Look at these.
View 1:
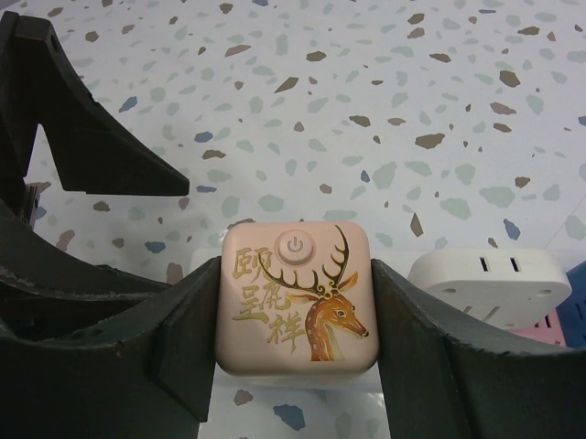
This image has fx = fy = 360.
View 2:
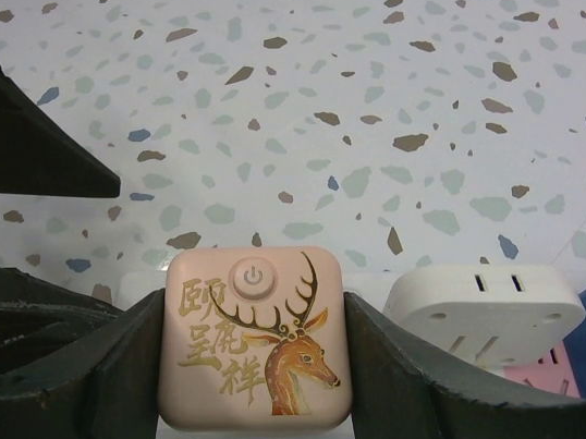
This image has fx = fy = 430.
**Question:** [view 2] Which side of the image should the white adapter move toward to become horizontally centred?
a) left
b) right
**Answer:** a) left

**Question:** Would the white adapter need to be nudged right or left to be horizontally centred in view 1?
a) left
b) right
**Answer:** a) left

